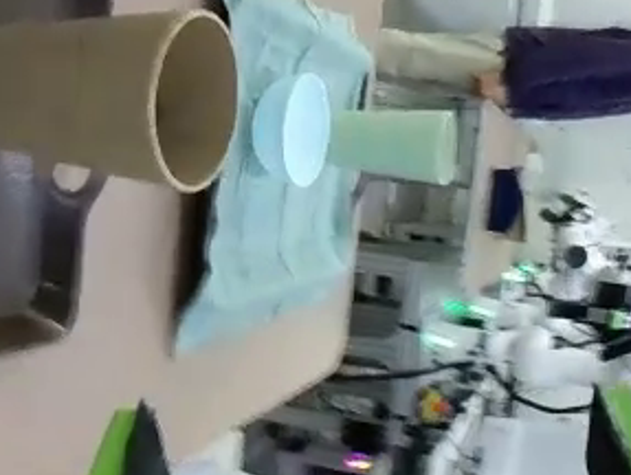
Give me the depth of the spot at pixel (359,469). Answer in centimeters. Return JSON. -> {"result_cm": 328}
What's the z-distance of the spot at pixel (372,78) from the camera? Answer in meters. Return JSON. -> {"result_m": 1.07}
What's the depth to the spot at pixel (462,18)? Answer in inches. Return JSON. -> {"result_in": 161}
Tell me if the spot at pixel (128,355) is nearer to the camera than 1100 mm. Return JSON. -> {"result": true}
